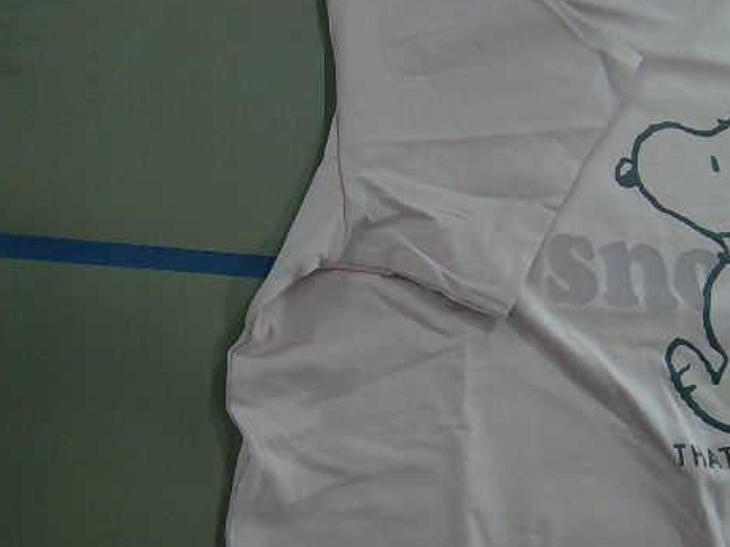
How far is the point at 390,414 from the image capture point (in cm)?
31.1

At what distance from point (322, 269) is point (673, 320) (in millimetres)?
172

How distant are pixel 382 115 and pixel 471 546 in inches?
7.78

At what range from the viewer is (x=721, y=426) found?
1.117 feet

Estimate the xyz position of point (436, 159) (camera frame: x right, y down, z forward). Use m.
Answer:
(0.034, -0.053, 0.351)

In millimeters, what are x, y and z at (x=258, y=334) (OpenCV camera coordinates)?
(-44, 26, 308)

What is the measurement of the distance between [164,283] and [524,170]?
0.578 ft

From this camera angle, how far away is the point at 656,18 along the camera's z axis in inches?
16.09

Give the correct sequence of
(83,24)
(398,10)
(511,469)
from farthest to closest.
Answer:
(398,10), (83,24), (511,469)

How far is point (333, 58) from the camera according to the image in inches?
14.09

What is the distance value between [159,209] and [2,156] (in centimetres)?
6.5

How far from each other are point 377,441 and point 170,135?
0.522ft

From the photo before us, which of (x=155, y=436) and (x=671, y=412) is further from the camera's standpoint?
(x=671, y=412)

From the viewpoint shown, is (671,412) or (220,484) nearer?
(220,484)

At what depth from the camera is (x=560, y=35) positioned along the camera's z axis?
1.279 feet

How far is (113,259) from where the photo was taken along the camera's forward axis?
0.31 metres

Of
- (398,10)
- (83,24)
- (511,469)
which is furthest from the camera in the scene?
(398,10)

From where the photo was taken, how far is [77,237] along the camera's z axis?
1.008 ft

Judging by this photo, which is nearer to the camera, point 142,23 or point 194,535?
point 194,535

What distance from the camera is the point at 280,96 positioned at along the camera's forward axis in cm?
34.6

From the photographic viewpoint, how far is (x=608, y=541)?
314 mm

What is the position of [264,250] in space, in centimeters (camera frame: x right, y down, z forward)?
(-4.3, -1.0, 32.2)

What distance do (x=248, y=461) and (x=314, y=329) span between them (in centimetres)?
6.1
